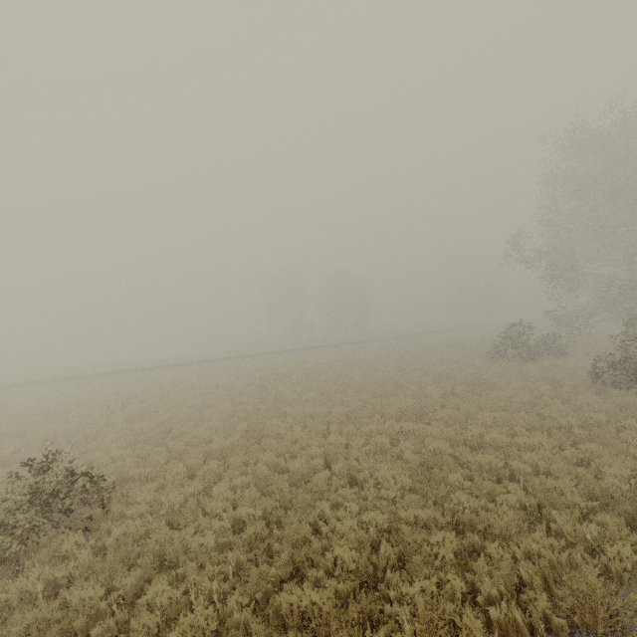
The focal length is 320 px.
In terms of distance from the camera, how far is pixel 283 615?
501 cm

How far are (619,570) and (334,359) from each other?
26.0 m

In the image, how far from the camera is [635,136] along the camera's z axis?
69.0 feet

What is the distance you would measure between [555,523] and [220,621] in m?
6.76

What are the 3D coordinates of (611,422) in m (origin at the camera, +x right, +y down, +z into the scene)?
(10.46, 3.71, 11.37)

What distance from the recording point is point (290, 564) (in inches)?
243

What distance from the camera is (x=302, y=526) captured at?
21.5ft

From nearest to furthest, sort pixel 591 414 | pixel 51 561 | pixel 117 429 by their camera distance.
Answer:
pixel 51 561 → pixel 591 414 → pixel 117 429

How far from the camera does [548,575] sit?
5.09 meters

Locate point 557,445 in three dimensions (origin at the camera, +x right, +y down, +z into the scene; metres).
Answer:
(7.25, 3.84, 9.64)

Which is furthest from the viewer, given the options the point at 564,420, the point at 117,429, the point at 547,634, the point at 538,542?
the point at 117,429

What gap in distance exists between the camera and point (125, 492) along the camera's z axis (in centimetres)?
926

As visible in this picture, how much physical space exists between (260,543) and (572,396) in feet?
49.3

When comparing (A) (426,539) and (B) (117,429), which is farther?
(B) (117,429)

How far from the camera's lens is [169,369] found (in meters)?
31.0

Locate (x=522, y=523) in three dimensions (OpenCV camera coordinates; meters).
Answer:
(3.96, 3.98, 6.20)

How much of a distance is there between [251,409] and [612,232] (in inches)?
1053

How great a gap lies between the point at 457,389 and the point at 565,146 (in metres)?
20.0

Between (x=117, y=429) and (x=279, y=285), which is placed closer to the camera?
(x=117, y=429)

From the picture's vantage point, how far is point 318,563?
5938 mm

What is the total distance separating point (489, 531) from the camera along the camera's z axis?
650 cm

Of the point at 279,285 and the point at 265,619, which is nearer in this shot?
the point at 265,619
